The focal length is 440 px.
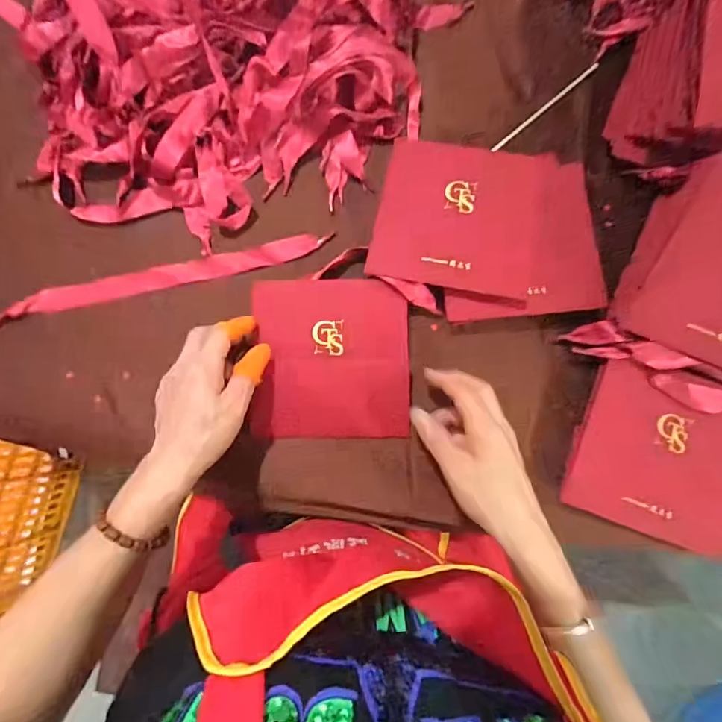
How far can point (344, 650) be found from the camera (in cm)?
27.9

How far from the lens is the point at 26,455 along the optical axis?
74.6 cm

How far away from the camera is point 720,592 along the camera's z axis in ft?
2.996

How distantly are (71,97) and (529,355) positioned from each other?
0.469 m

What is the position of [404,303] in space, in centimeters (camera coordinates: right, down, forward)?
(3.9, -5.1, 39.0)

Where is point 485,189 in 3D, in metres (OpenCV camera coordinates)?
(0.112, -0.155, 0.396)

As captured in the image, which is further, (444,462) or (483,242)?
(483,242)

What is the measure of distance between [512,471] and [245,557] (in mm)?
252

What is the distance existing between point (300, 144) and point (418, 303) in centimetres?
18.8

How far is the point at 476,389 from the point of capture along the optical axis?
1.156ft

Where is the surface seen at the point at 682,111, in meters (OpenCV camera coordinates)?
(0.269, -0.209, 0.367)

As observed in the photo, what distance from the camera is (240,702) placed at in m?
0.180

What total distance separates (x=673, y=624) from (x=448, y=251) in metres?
0.921

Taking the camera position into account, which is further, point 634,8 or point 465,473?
point 634,8

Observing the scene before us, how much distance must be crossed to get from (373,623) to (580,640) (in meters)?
0.144

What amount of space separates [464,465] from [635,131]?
0.346 meters

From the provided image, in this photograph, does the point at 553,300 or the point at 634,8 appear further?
the point at 634,8

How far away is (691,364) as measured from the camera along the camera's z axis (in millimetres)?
356

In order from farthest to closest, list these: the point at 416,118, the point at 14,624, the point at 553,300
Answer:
the point at 416,118 > the point at 553,300 > the point at 14,624

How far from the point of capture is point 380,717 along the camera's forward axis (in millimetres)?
189

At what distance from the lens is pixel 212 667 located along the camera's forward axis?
191 mm

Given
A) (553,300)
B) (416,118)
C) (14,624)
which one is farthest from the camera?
(416,118)

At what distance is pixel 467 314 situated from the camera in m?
0.392
